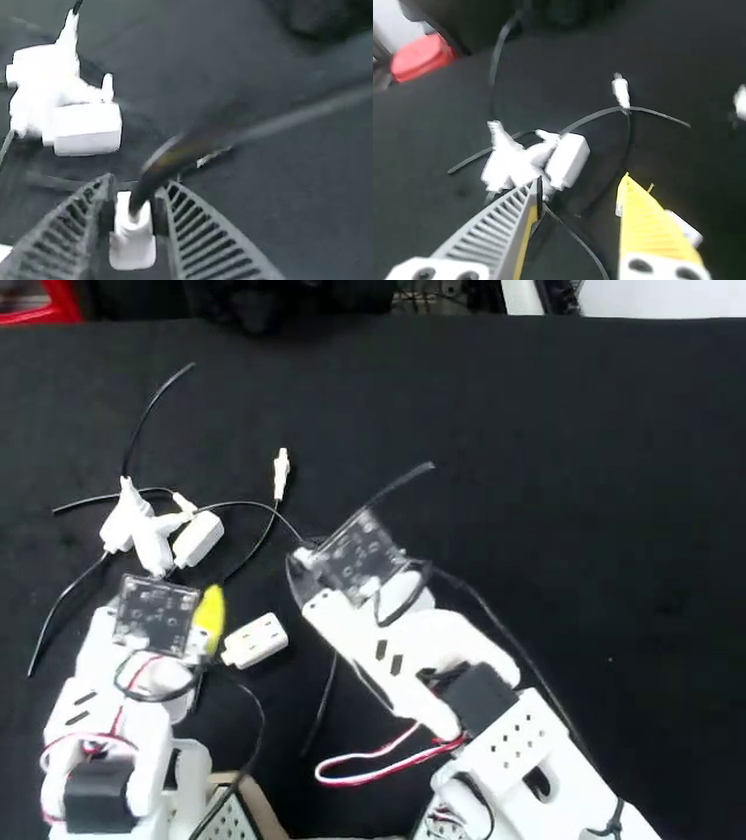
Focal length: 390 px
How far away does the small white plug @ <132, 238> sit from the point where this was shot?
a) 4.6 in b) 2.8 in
a
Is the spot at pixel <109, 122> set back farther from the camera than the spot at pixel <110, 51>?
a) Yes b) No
b
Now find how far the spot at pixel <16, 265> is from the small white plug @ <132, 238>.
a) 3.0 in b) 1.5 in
b
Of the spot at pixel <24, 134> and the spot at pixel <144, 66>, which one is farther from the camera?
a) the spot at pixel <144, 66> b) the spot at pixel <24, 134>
a
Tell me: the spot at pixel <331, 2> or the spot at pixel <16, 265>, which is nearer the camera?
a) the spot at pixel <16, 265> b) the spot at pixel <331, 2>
a
